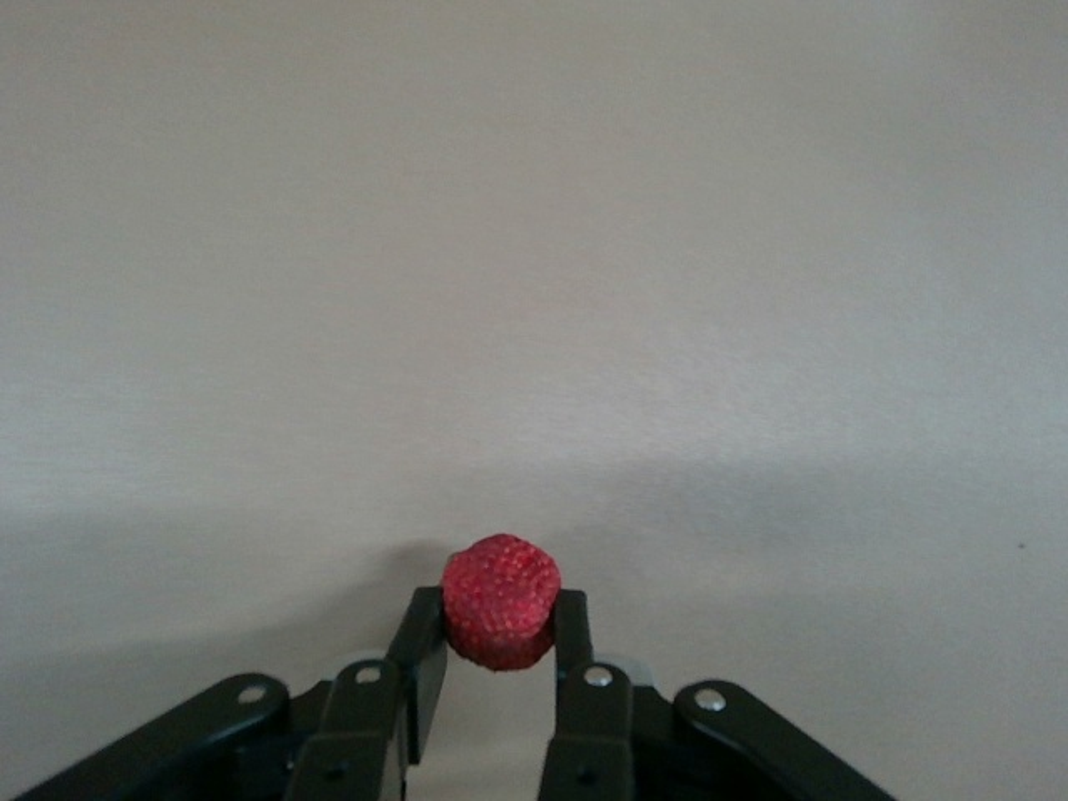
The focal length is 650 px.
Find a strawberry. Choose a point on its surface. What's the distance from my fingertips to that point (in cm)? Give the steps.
Where the fingertips would meet: pixel (498, 652), depth ≈ 16.4 cm
Strawberry: pixel (503, 583), depth ≈ 14.6 cm
Ahead = object depth − fingertip depth = 14.6 − 16.4 = -1.8 cm
Right of the fingertips ≈ 0.2 cm
Down from the fingertips ≈ -2.3 cm
Straight-line distance = √(ahead² + right² + down²) = √((-1.8)² + 0.2² + (-2.3)²) = 2.9 cm
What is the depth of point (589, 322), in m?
0.22
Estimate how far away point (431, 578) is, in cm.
19.4
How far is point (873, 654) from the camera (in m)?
0.23
